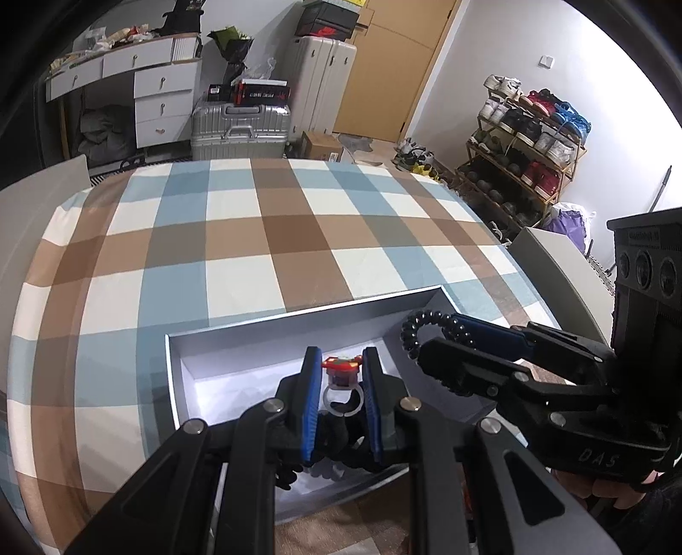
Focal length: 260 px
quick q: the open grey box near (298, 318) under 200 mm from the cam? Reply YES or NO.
YES
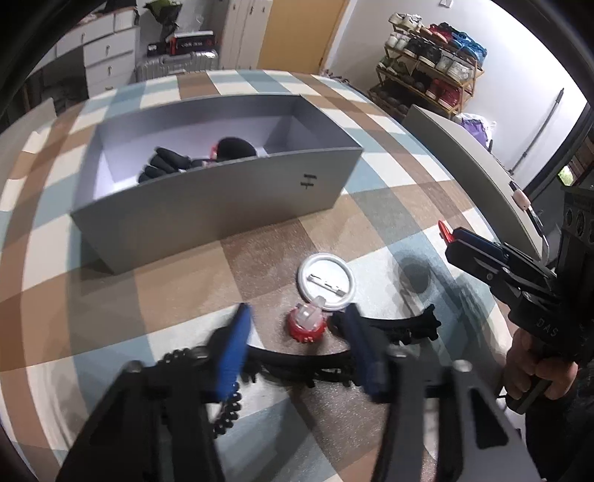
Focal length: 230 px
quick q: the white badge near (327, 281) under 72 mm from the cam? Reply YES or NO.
NO
